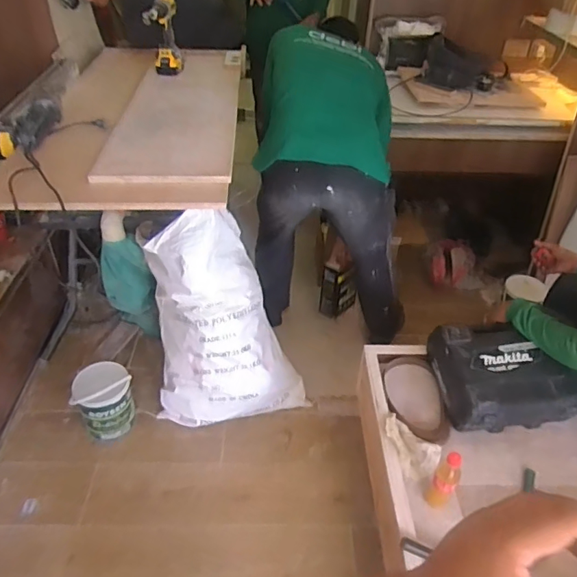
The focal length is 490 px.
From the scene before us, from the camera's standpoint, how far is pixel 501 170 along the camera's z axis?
194.7 cm

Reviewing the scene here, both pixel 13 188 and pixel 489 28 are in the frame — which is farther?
pixel 489 28

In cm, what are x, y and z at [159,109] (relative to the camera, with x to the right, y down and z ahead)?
(-40.0, -55.3, 150.8)

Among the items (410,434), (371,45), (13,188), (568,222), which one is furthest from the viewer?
(371,45)

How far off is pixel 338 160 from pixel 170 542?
1187 mm

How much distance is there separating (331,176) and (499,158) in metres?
0.951

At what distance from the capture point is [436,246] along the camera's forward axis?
7.349ft

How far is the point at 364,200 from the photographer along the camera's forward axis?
4.526 feet

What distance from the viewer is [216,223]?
1.404 m

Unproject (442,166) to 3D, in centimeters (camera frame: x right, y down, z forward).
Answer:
(61.2, -48.5, 193.5)

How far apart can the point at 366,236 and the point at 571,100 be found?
1.122 metres

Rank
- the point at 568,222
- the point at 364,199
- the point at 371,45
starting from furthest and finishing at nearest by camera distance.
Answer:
the point at 371,45
the point at 568,222
the point at 364,199

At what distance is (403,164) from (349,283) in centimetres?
51.5

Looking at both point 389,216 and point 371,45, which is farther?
point 371,45

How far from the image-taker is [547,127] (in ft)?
5.990

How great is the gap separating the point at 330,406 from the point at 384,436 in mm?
560

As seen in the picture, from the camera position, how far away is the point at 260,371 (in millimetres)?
1560

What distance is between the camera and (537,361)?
1289 mm

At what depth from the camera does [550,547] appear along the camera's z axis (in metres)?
0.310

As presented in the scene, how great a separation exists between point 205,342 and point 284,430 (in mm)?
427

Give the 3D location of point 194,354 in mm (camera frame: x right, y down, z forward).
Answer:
(-294, 208, 1542)

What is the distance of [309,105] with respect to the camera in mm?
1399

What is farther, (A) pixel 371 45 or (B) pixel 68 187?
(A) pixel 371 45
